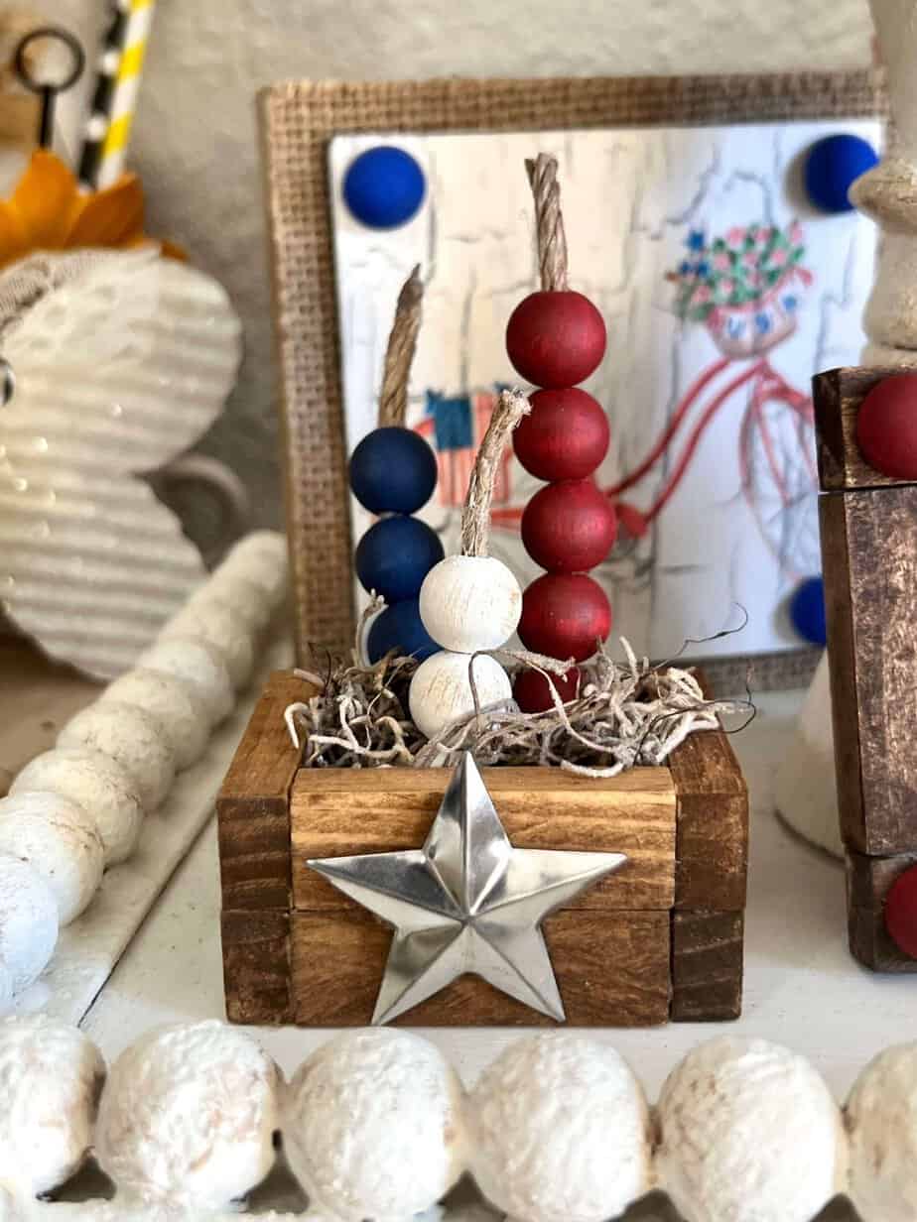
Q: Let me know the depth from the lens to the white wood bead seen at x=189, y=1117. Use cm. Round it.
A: 35 centimetres
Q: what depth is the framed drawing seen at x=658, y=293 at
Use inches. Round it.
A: 21 inches
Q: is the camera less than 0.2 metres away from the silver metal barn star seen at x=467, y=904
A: nope
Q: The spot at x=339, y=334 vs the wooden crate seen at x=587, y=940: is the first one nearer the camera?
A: nope
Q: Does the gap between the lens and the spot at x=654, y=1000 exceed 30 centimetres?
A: yep
